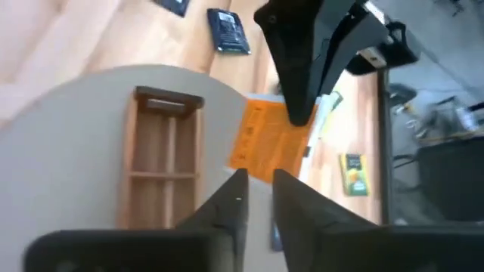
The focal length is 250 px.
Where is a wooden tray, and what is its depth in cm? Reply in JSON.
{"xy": [163, 122], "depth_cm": 29.2}
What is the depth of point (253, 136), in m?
0.175
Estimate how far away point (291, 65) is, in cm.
15.2
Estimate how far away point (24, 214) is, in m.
0.218
